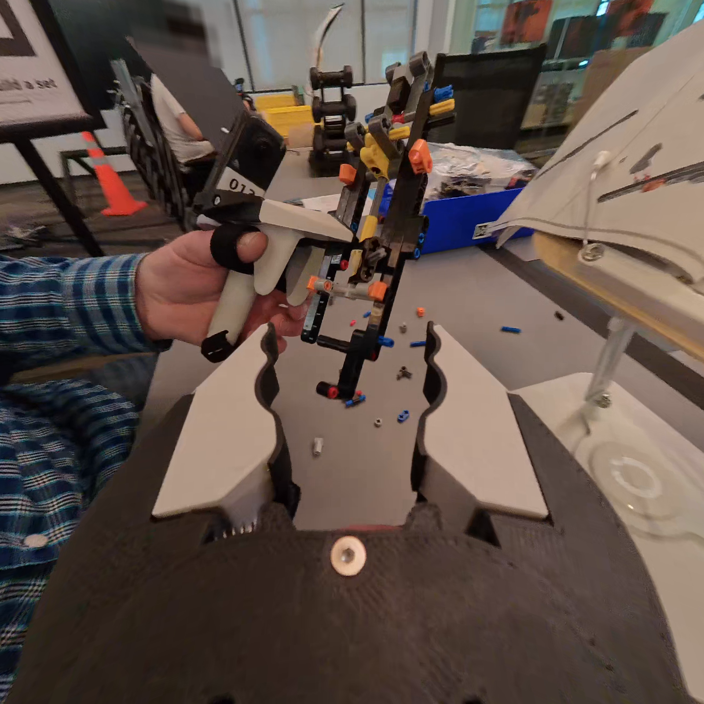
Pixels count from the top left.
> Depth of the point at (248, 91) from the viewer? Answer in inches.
151.5 in
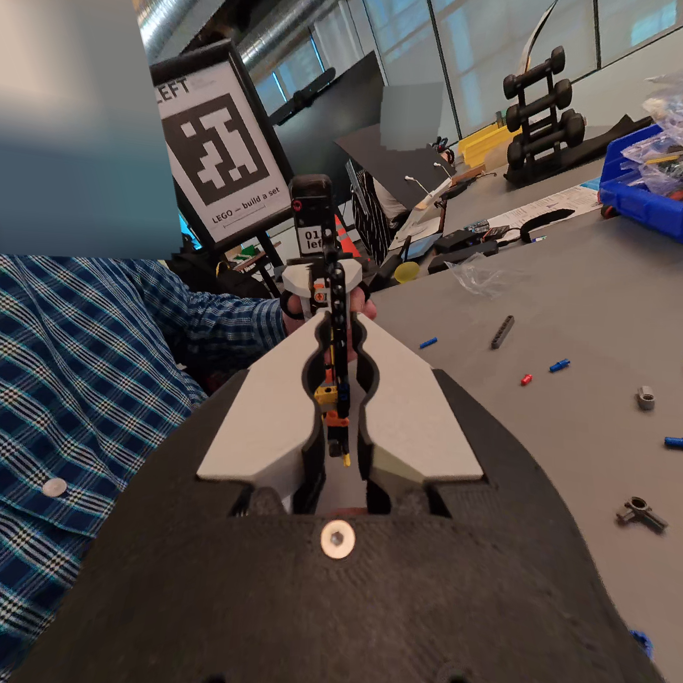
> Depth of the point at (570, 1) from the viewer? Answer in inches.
123.2 in
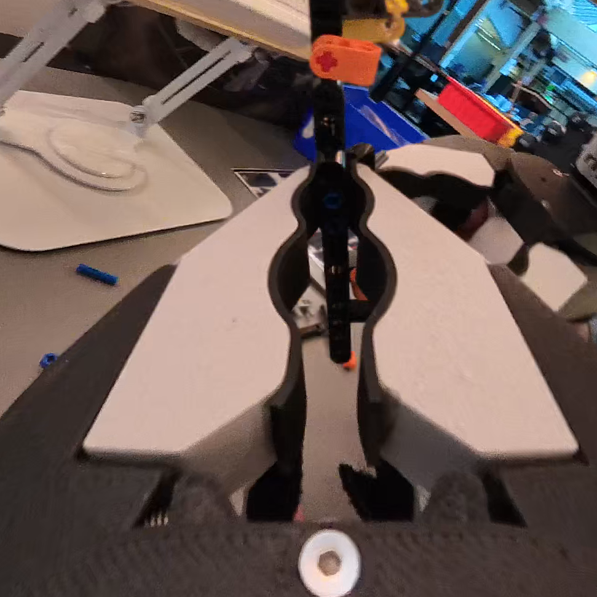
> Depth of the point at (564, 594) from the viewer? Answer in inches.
2.0 in
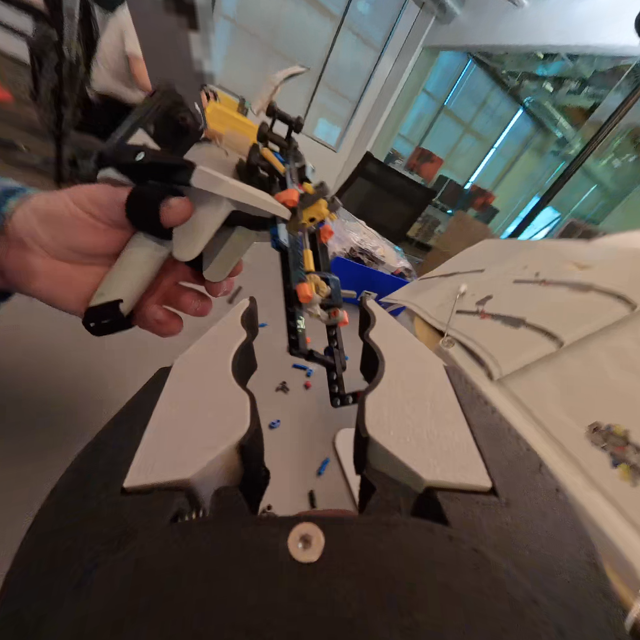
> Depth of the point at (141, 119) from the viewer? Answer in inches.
9.5 in
